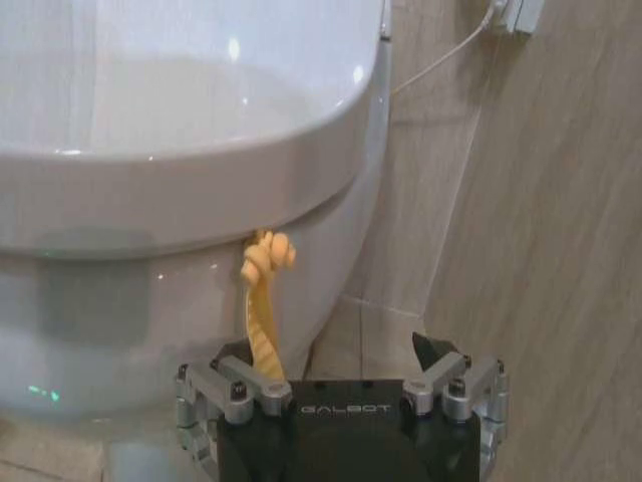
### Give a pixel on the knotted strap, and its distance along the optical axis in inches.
(264, 302), 7.4 in

